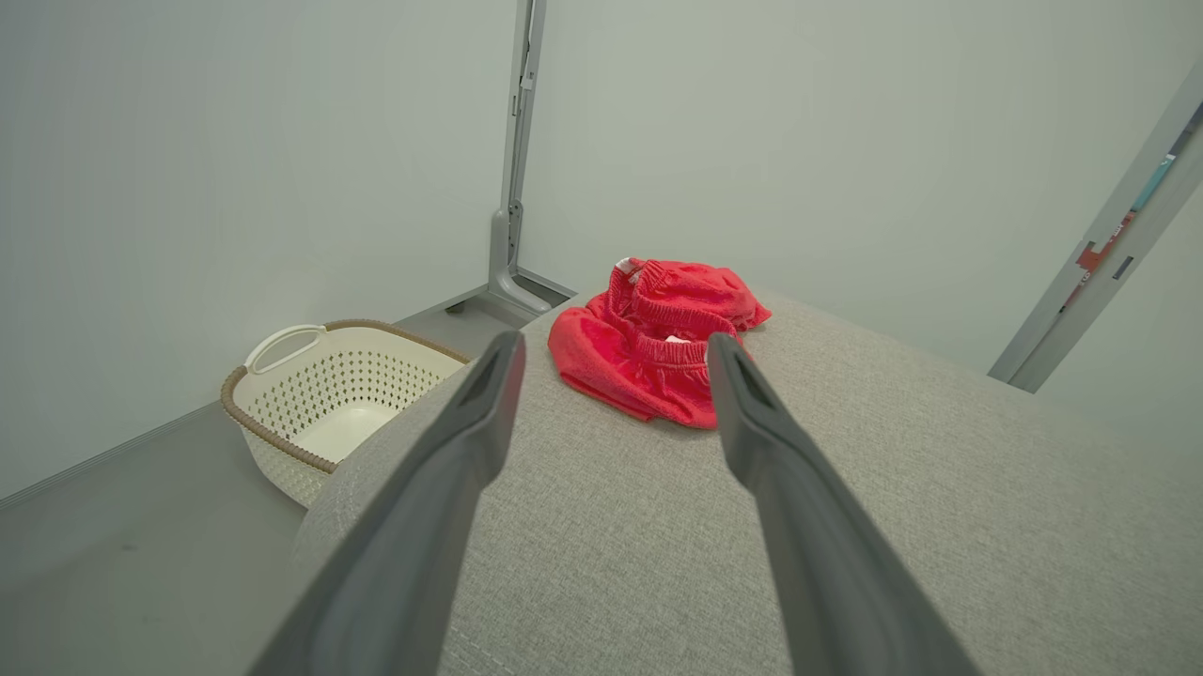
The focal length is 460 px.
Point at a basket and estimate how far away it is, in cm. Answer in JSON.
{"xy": [330, 395], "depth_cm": 69.4}
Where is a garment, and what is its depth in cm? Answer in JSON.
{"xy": [648, 347], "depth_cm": 31.0}
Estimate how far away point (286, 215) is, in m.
0.59
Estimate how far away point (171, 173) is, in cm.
46.4
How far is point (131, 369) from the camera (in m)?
0.50
